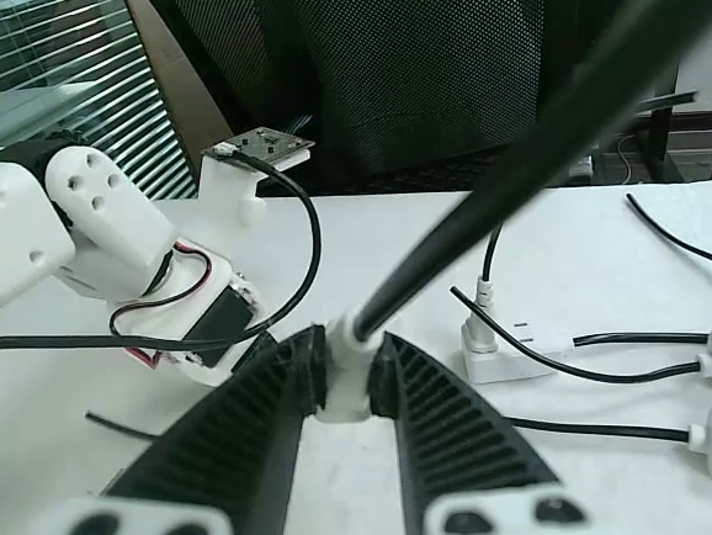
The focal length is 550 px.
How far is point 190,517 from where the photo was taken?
0.243 ft

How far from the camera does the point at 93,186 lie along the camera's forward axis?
0.680ft

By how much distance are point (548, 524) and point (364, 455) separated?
0.20 m

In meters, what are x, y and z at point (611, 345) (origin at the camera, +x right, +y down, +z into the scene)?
(0.140, 0.043, 0.302)

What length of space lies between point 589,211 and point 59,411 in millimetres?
376

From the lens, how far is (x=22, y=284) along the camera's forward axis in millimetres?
186

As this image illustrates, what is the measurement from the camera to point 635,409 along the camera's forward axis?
26.7 cm

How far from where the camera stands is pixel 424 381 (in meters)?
0.11

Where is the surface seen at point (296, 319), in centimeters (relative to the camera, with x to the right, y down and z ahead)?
(-3.9, 3.4, 36.1)

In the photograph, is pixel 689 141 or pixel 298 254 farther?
pixel 689 141

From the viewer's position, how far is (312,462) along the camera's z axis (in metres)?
0.27

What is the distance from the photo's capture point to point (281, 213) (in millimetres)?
482

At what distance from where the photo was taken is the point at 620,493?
0.770 ft

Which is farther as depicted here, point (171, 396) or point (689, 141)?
point (689, 141)

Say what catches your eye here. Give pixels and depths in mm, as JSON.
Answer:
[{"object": "white two-prong plug", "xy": [341, 391], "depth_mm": 127}]

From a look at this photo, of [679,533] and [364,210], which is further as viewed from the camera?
[364,210]

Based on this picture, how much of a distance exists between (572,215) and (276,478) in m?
0.37

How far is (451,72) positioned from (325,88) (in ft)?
0.46
